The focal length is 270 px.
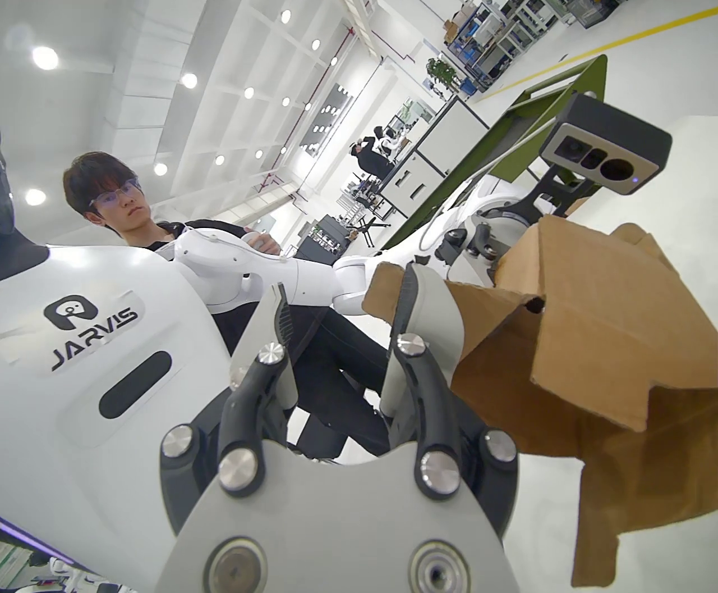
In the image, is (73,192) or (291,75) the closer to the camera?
(73,192)

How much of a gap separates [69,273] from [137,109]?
3638mm

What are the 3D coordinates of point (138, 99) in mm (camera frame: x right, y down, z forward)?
(-2185, -1874, 2647)

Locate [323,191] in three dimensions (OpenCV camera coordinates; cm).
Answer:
(-55.8, -187.1, 564.0)

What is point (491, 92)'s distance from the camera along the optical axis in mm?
3795

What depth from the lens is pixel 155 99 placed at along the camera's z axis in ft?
9.220

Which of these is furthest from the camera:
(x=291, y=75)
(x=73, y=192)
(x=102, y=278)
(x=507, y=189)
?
(x=291, y=75)

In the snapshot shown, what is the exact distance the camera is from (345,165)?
5.444m

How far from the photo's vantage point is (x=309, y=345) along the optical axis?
2.561 ft

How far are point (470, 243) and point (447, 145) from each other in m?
1.498

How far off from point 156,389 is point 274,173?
20.125 ft

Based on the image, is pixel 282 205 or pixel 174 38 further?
pixel 282 205

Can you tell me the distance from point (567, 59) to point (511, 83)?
1103 millimetres

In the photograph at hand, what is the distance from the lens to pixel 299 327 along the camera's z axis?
0.768m

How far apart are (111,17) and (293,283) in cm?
339.0

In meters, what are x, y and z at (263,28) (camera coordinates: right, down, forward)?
(-1.191, -3.485, 3.568)

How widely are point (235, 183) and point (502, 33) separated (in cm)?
489.4

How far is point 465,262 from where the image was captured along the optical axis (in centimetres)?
18.2

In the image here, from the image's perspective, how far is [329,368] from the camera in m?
0.802

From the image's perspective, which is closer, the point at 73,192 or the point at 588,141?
the point at 588,141

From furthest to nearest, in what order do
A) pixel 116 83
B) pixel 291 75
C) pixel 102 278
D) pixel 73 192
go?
1. pixel 291 75
2. pixel 116 83
3. pixel 73 192
4. pixel 102 278

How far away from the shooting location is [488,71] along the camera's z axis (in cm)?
388.2

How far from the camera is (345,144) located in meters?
5.476
